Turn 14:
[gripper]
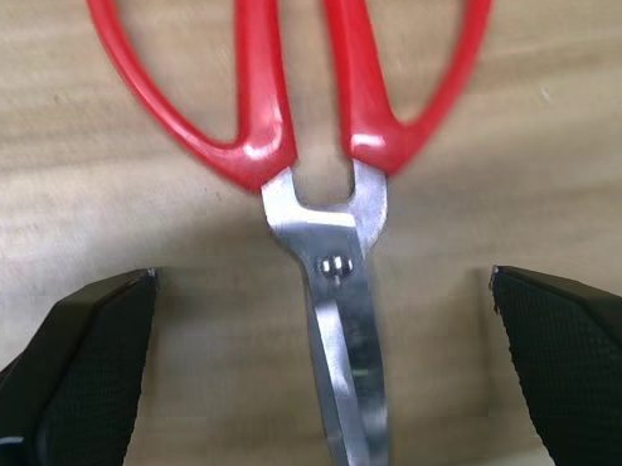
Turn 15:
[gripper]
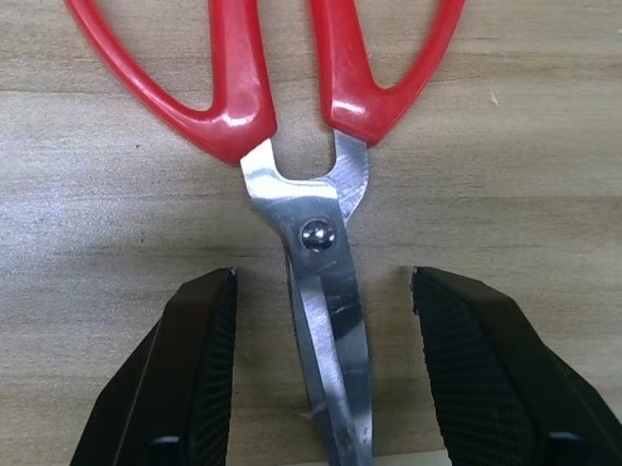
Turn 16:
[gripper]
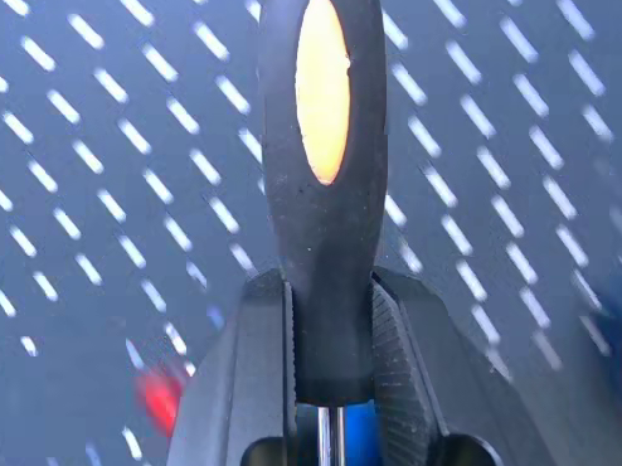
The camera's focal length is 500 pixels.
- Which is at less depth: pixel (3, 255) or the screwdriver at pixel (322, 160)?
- The screwdriver at pixel (322, 160).
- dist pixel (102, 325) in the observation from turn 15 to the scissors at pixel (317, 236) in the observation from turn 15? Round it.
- 0.05 m.
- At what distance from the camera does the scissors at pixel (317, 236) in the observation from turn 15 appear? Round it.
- 0.10 m.
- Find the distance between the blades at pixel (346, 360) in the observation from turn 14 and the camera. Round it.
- 0.10 m.
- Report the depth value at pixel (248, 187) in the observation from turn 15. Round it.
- 0.10 m.
